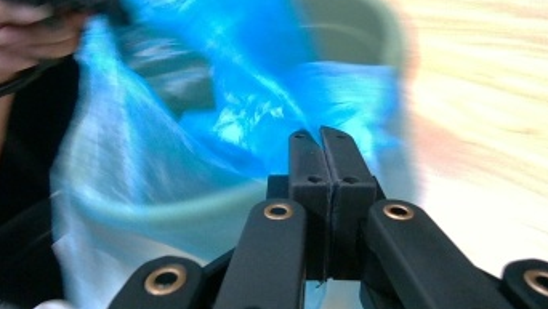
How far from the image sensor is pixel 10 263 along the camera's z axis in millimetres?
476

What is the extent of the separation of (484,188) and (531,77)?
16.5 centimetres

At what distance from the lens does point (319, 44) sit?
0.28 metres

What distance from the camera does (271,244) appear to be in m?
0.06

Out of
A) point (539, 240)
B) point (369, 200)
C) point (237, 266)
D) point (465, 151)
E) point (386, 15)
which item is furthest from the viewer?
point (465, 151)

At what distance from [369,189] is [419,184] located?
0.946ft

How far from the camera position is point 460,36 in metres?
0.47

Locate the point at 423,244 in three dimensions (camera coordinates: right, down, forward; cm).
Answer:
(2.7, 1.6, 6.2)

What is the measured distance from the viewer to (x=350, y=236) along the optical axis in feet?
0.27

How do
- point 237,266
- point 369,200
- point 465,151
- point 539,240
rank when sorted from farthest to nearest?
point 465,151
point 539,240
point 369,200
point 237,266

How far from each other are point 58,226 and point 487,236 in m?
0.53

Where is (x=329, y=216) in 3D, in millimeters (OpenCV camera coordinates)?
(13, 15, 82)

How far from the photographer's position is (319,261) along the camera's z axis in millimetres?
85

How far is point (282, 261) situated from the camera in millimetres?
59

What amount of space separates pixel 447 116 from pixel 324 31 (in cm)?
20.0

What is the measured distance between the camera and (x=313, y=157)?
0.09 meters

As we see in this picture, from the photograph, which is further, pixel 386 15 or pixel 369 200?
pixel 386 15

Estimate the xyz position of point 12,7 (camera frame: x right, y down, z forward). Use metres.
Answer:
(-0.176, -0.100, 0.234)

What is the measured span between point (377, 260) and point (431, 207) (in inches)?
10.87

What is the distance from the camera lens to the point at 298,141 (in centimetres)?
10.7

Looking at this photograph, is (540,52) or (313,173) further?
(540,52)

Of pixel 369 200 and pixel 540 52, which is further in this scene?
pixel 540 52

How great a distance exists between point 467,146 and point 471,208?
7.4 cm
